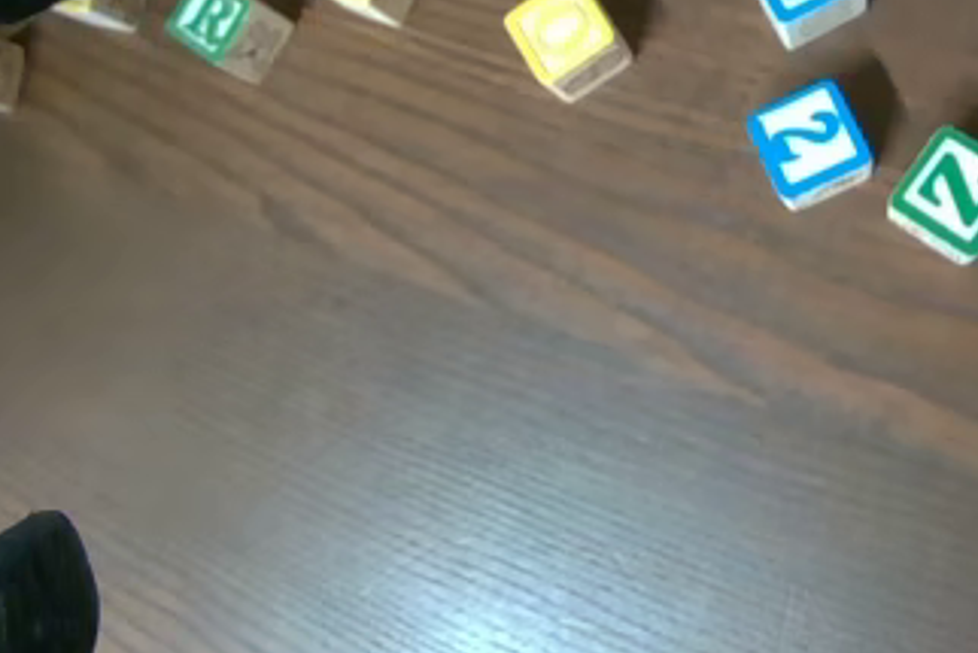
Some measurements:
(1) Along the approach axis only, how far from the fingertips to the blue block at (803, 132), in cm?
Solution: about 21.3 cm
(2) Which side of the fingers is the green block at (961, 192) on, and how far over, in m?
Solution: right 0.117 m
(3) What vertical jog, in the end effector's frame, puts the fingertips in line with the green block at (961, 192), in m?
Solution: down 0.046 m
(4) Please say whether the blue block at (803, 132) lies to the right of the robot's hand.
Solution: yep
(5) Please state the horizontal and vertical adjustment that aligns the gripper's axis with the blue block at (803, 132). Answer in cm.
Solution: right 7.5 cm / down 3.5 cm
